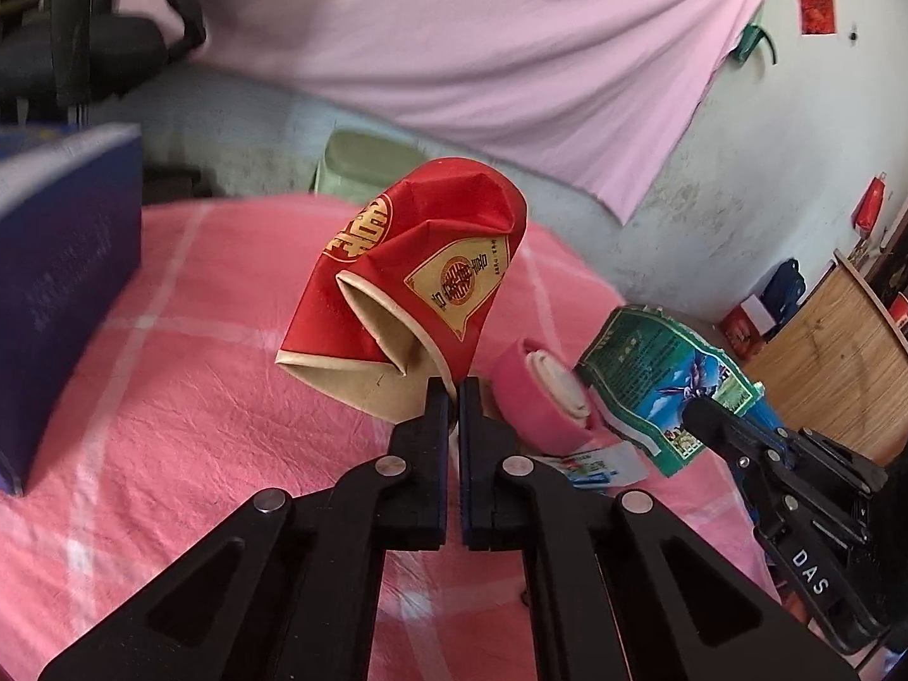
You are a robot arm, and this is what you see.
Prompt: The crushed red paper cup less wide than 1 inch?
Response: No.

Prompt: Distance of the pink checked cloth located at (161,432) relative to the crushed red paper cup located at (408,280)?
Response: 3.8 inches.

Prompt: If you measured from the camera, would the pink checked cloth or the wrapper be closer?
Response: The pink checked cloth.

